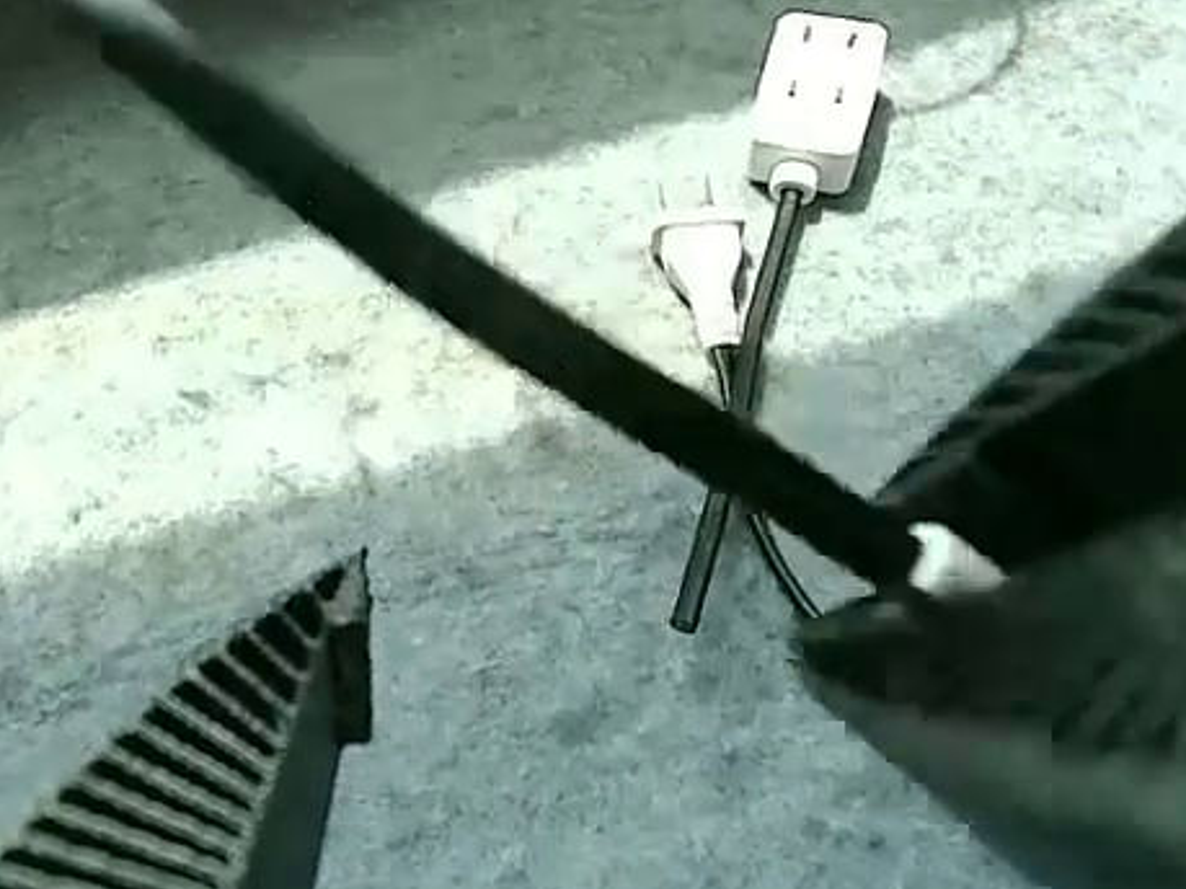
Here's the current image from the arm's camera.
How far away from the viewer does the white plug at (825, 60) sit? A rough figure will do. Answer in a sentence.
The depth is 12 in.
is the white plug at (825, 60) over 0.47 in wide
Yes
